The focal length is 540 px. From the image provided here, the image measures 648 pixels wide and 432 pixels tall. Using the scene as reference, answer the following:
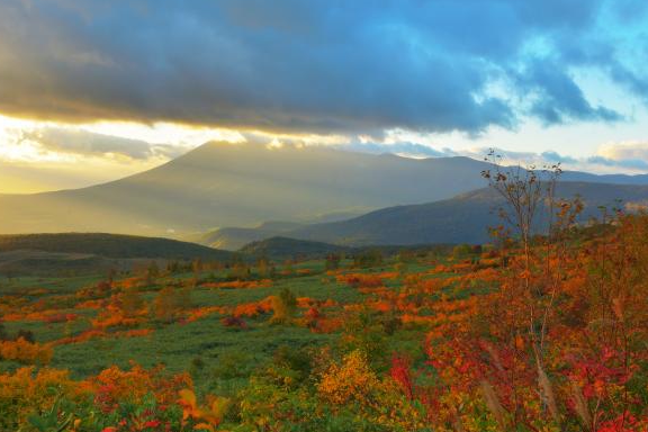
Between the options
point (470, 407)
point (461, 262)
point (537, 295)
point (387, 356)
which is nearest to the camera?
point (470, 407)

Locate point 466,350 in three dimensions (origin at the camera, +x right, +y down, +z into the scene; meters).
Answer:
(1.99, 1.88, 7.39)

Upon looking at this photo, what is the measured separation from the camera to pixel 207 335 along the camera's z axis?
83.8 feet

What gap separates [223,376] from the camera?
16.4 metres

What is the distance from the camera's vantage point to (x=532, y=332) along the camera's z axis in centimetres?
607

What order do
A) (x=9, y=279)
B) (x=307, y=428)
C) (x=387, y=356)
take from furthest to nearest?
(x=9, y=279) > (x=387, y=356) > (x=307, y=428)

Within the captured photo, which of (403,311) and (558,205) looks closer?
(558,205)

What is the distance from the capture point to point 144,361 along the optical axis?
19199mm

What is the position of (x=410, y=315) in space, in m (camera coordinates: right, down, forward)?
(4.16, 4.84, 25.67)

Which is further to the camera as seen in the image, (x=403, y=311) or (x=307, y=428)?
(x=403, y=311)

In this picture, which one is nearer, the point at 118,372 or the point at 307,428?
the point at 307,428

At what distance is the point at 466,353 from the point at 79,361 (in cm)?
1717

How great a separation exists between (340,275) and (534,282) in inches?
1590

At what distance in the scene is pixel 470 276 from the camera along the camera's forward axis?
373 inches

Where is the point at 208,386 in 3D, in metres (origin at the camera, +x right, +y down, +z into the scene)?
(-3.08, 4.56, 14.14)

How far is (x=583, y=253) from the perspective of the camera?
9374 millimetres

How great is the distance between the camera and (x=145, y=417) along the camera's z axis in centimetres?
394

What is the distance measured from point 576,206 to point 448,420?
3.53 metres

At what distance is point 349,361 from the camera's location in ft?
29.8

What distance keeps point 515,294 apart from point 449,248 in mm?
68287

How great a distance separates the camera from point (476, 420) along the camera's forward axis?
518 cm

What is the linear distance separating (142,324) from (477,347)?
27.7 metres

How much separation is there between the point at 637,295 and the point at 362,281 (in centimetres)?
3269
